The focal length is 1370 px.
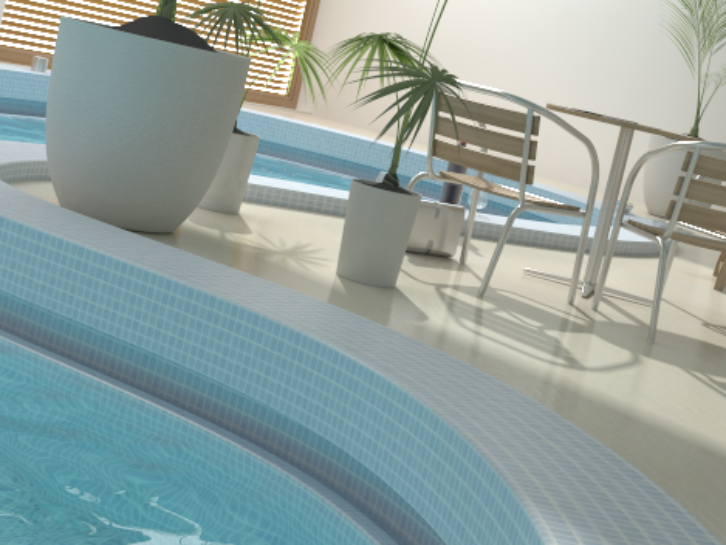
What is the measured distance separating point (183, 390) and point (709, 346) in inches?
87.1

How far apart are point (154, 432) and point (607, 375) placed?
1.38 meters

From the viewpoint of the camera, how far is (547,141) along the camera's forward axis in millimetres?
13056

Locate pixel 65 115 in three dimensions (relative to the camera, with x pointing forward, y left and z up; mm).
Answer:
(4465, 970, 514)

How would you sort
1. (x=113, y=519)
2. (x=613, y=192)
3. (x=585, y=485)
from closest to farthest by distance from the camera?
(x=585, y=485) < (x=113, y=519) < (x=613, y=192)

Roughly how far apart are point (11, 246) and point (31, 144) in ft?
6.17

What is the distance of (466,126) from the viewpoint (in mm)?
5167

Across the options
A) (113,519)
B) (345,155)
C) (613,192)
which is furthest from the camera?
(345,155)

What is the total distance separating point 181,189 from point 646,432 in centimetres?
186

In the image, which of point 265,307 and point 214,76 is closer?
point 265,307

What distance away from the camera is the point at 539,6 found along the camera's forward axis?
516 inches

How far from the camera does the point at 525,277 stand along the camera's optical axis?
18.7 ft

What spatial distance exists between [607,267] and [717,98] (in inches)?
291

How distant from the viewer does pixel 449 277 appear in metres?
5.21

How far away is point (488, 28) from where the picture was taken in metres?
13.4

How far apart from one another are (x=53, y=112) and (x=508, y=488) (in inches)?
104

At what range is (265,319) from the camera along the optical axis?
3351 mm

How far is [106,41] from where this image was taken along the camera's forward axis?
4.36 meters

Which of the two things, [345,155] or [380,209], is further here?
[345,155]

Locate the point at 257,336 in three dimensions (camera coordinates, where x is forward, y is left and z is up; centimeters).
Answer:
(337, 26, -15)

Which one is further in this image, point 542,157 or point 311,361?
point 542,157

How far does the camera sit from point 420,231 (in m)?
5.63

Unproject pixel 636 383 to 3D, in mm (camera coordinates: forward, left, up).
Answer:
(4008, -795, -319)
